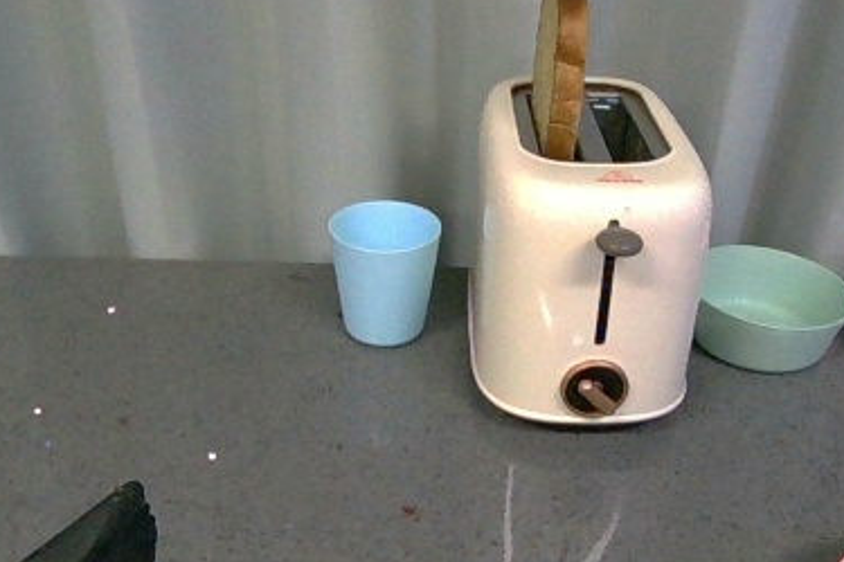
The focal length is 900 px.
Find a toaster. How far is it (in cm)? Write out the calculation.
Pixel: (593, 241)
Endpoints: (478, 243), (703, 259)
Apparent span = √((703 − 478)² + (259 − 243)²) = 226 px
Real span ≈ 12.7 cm
Depth = focal length × real span ÷ apparent span = 900 × 12.7 ÷ 226 = 50.6 cm
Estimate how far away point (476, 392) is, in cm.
59.8
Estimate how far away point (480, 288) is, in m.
0.556
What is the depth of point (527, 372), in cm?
52.9
